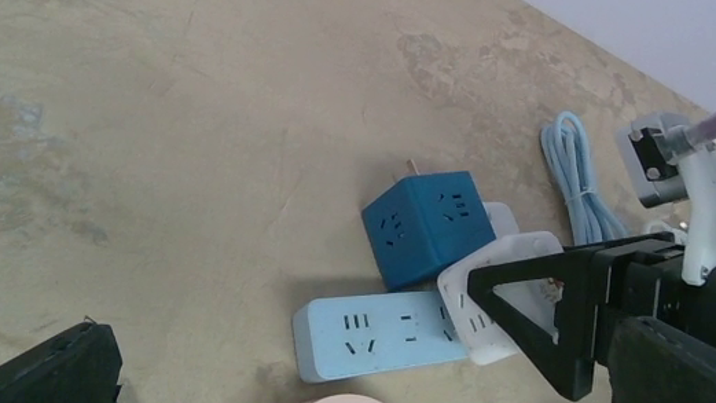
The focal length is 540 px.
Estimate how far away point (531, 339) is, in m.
0.256
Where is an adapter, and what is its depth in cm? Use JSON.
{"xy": [459, 303], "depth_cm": 30.6}
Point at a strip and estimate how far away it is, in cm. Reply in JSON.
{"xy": [375, 333], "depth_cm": 30.9}
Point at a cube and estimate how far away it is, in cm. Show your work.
Position in the image: (426, 227)
Edge pixels: (372, 249), (482, 201)
Size in the image = sqrt((482 - 372)**2 + (249 - 201)**2) = 120 px
Physical size ~ 7.9 cm
Depth = focal length * physical size / size in the image = 540 * 7.9 / 120 = 35.5 cm
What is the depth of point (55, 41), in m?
0.325
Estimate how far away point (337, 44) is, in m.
0.449
